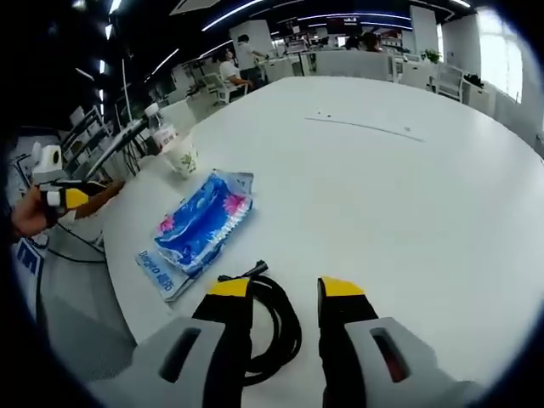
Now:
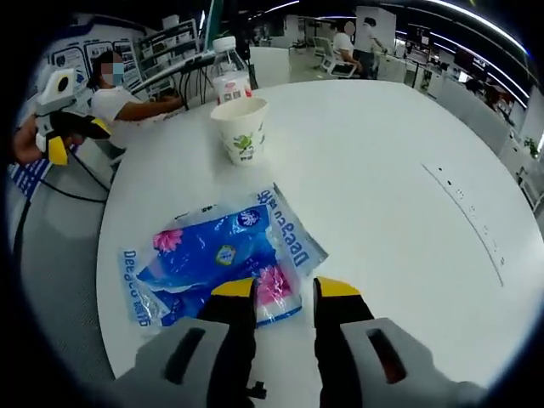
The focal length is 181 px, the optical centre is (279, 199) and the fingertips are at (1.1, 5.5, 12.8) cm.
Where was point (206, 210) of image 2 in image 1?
[181, 199]
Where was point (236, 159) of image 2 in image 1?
[186, 173]
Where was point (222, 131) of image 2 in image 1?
[172, 158]
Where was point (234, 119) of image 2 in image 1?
[177, 146]
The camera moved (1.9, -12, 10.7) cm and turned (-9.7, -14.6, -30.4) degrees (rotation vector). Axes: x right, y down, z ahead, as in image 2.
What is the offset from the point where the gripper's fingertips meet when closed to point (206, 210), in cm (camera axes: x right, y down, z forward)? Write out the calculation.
Same point in image 1: (181, 199)
Lens distortion: too large to triangulate
Depth ≈ 18.5 cm
Right of the camera ≈ -7.9 cm
Down from the camera ≈ 1.2 cm
From the fingertips = (right, down, depth) - fingertips = (-7.9, 1.2, 18.5) - (1.1, 5.5, 12.8) = (-9.0, -4.3, 5.7) cm
Between the fingers? no
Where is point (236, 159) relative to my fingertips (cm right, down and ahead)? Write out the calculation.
Same point in image 1: (186, 173)
Lens distortion: too large to triangulate
Depth ≈ 23.5 cm
Right of the camera ≈ -5.8 cm
Down from the camera ≈ -5.4 cm
From the fingertips = (right, down, depth) - fingertips = (-5.8, -5.4, 23.5) - (1.1, 5.5, 12.8) = (-6.9, -10.9, 10.7) cm
Between the fingers? no
